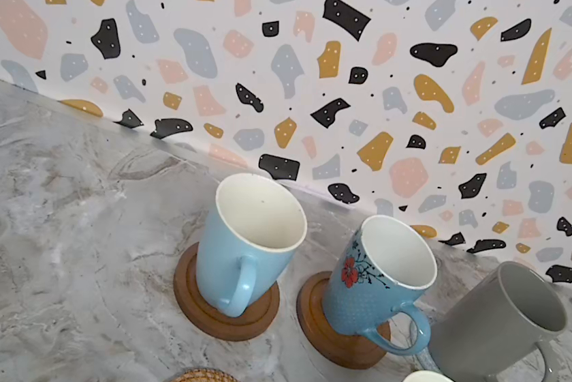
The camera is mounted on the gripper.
Prompt: How wide is the light blue mug @ (x=265, y=228), so I know how far to open the claw? Tell me briefly.
Response: Just about 7.2 cm.

Prompt: The light blue mug @ (x=265, y=228) length? Answer in a sentence.
Response: It measures roughly 11.8 cm.

Prompt: From the camera, how far is the brown wooden disc @ (x=211, y=322)? Answer in a sentence.
Response: I'd estimate 42.0 cm.

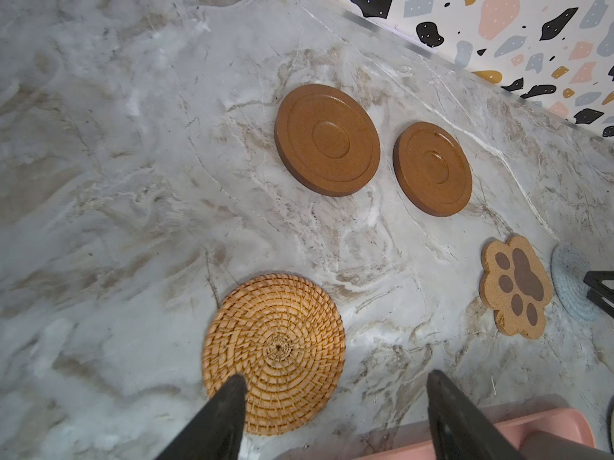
Prompt: How wide is the wooden disc @ (x=328, y=147), so I know how far to open the claw? Tell me briefly.
Response: Just about 10.7 cm.

Prompt: From the camera, how far is the pink tray? Answer in a sentence.
Response: I'd estimate 29.1 cm.

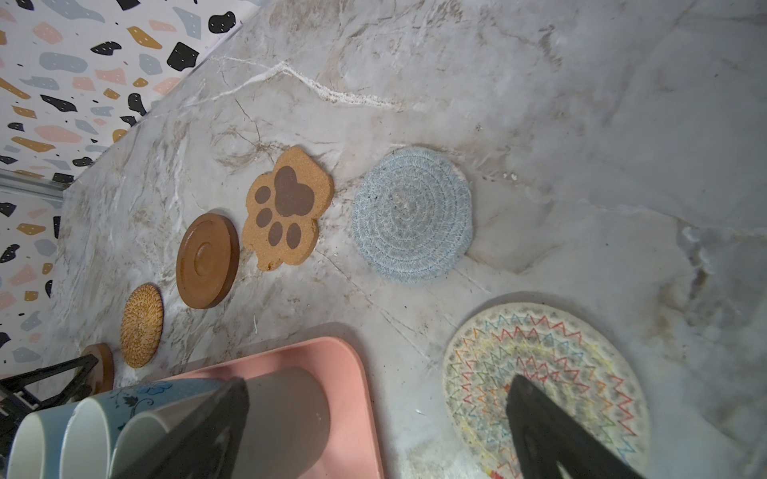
Prompt: How wide is the patterned coaster @ (x=411, y=215), so I know how far to open the claw? Tell me briefly.
Response: Just about 10.1 cm.

Prompt: From the camera, how far is the flowered mug @ (x=102, y=414)? Answer in a sentence.
Response: I'd estimate 18.9 cm.

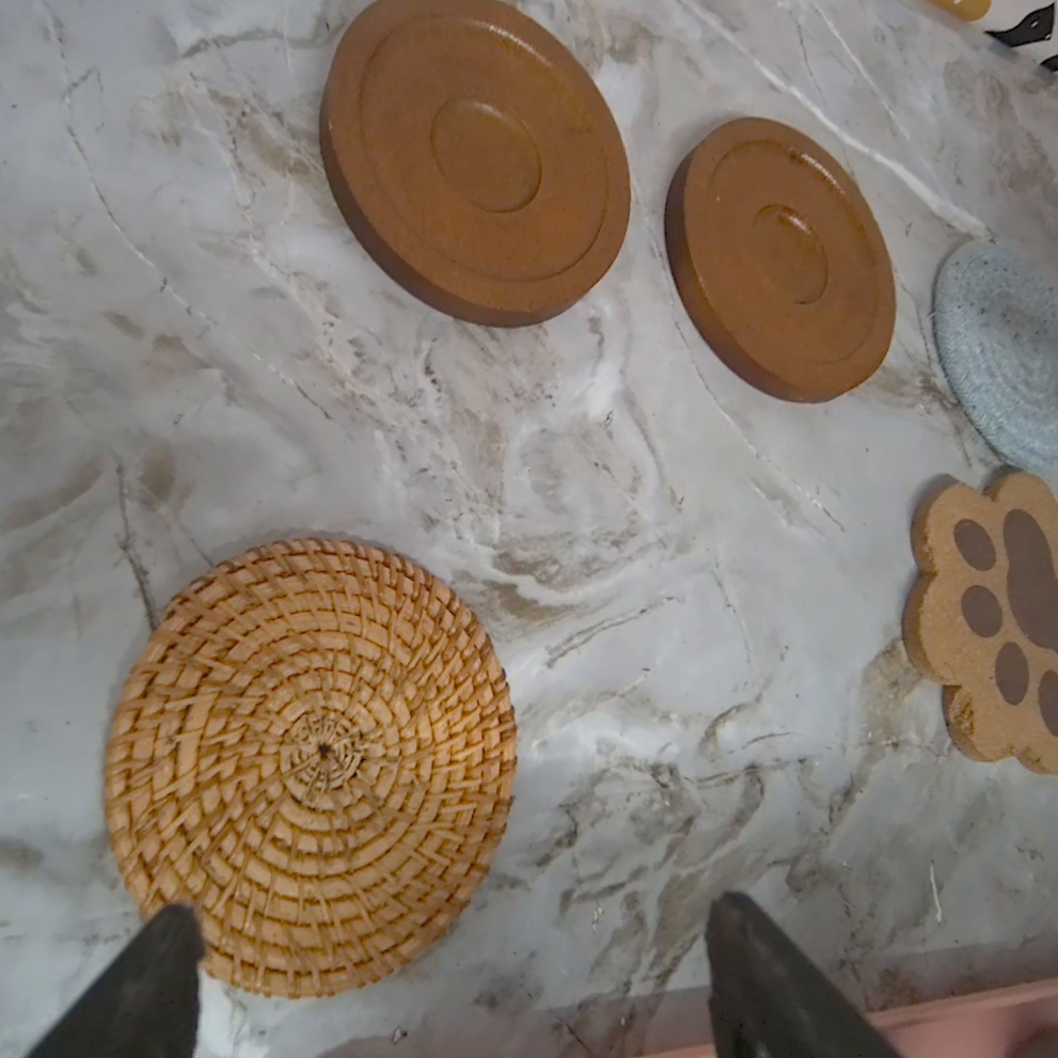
Prompt: How wide is the rattan coaster @ (x=310, y=745), so I know how far to open the claw? Tell me briefly.
Response: Just about 10.4 cm.

Prompt: From the camera, how far is the rattan coaster @ (x=310, y=745)? Answer in a sentence.
Response: I'd estimate 18.5 cm.

